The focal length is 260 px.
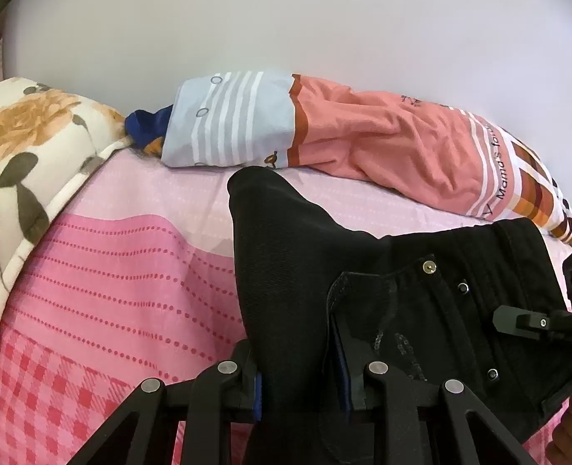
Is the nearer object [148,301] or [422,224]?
[148,301]

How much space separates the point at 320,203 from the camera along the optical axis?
253 millimetres

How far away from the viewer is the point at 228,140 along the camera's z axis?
0.815ft

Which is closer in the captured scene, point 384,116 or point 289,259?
point 289,259

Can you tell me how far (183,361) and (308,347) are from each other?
70 mm

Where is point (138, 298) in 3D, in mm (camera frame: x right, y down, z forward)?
(-94, 39, 138)

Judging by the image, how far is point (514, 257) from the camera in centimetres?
13.8

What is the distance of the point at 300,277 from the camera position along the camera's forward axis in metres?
0.096

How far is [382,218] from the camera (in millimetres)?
255

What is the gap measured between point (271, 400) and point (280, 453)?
23mm

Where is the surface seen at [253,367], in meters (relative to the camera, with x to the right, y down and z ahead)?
(-0.012, 0.046, 0.078)

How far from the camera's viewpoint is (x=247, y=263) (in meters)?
0.096

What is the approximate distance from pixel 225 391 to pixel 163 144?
0.264 metres

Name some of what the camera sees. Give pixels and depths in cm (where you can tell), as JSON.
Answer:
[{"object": "floral pillow", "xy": [18, 145]}, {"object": "orange-and-blue pillow", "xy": [342, 137], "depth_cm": 27.2}, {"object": "pink bedsheet", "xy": [113, 270], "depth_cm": 15.2}]

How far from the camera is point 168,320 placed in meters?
0.127

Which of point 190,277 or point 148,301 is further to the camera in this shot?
point 190,277

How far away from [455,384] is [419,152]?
0.915 ft

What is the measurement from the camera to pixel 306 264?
10.2 centimetres
